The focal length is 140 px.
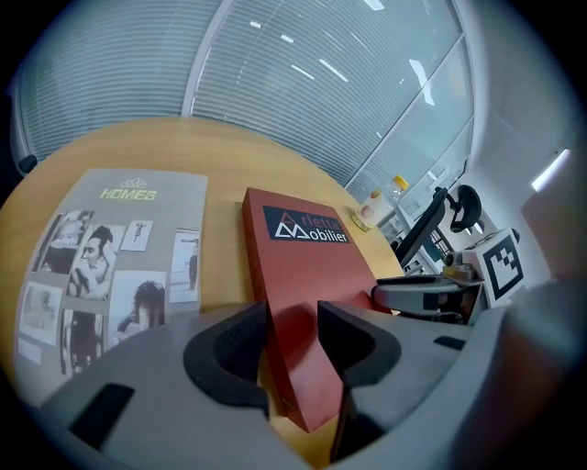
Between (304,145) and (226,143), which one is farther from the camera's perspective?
(304,145)

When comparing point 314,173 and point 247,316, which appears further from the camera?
point 314,173

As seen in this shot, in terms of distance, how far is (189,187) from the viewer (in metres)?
0.125

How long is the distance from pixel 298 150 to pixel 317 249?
74.0 centimetres

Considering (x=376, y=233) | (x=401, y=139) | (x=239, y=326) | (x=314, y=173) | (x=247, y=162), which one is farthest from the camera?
(x=401, y=139)

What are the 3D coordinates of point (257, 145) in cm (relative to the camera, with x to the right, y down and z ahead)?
(-12.4, -31.0, 42.0)

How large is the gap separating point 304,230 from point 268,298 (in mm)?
96

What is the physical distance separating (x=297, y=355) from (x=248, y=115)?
76.3cm

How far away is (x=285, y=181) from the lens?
0.329 meters

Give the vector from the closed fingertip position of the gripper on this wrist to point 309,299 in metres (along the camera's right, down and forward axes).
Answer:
(0.006, 0.002, 0.003)

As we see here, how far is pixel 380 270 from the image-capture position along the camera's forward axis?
0.280m

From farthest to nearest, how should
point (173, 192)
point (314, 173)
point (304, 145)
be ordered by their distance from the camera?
point (304, 145)
point (314, 173)
point (173, 192)

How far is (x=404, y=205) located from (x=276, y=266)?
239.4 centimetres

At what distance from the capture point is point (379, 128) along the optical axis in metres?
0.690

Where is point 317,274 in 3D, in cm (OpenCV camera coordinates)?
(2.3, 3.7, 12.9)

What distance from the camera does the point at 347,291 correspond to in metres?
0.131

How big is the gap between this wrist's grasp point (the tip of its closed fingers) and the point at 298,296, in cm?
0.4

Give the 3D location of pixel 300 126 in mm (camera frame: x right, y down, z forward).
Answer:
(36, -551, 592)

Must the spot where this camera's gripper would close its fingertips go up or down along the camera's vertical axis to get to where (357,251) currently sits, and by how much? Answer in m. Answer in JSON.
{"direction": "up", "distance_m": 0.031}

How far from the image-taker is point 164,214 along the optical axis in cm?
9.5

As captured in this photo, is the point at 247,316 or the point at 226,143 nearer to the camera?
the point at 247,316

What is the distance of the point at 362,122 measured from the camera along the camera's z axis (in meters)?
0.640

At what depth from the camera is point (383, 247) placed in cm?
37.5

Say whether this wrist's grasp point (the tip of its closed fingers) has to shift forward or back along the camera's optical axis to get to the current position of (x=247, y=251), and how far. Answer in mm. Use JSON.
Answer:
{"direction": "forward", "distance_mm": 45}

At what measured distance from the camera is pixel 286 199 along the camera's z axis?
197 mm

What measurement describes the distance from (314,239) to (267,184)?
17.8 centimetres

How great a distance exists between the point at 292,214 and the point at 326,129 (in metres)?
0.741
